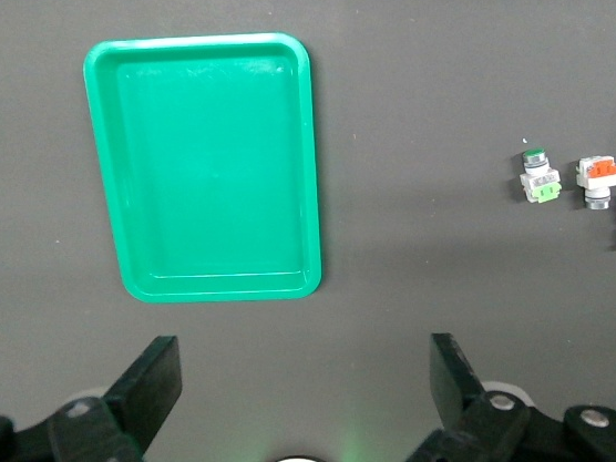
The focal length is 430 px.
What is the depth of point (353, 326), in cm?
61.1
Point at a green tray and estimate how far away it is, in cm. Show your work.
Position in the image: (203, 119)
Endpoints: (195, 36), (209, 301)
Size in pixels = √((209 − 195)² + (301 − 36)²) = 265 px
Actual size ≈ 33.4 cm
Distance from the camera = focal length × actual size ÷ size in pixels = 430 × 33.4 ÷ 265 = 54.2 cm
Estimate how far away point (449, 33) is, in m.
0.507
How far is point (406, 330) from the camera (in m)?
0.613
